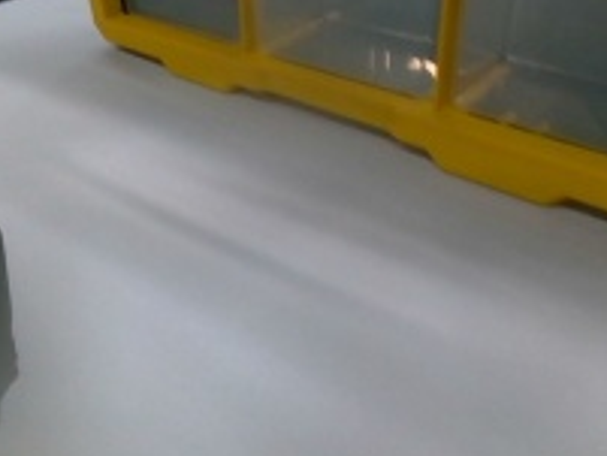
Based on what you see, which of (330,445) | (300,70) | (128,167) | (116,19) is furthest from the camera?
(116,19)

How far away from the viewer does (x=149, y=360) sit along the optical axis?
21.7 cm

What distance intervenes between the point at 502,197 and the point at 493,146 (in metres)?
0.024

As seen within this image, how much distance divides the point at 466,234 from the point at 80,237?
0.160m

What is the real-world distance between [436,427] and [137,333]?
103mm

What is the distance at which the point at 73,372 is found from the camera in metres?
0.212

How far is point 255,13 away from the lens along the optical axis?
1.164 feet

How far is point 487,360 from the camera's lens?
0.216 meters

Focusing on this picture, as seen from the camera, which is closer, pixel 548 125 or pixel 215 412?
pixel 215 412

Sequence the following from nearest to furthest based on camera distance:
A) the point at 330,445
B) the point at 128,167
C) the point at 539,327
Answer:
the point at 330,445 → the point at 539,327 → the point at 128,167

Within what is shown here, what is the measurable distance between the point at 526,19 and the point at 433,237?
0.095 metres

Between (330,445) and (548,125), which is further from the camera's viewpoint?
(548,125)

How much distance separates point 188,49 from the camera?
385 mm

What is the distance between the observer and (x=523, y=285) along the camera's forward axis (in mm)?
245

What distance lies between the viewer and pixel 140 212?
0.286 m

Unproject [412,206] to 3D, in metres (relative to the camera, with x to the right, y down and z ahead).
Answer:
(0.047, -0.009, 0.288)

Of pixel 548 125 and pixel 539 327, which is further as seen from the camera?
pixel 548 125

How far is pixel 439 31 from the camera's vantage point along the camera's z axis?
0.286 meters

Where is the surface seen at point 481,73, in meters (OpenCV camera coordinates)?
(0.077, -0.067, 0.288)

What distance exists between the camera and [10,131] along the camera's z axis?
349 millimetres

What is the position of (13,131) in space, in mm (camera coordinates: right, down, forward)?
(-159, -53, 349)

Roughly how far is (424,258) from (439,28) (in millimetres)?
104

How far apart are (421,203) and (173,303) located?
0.117 metres
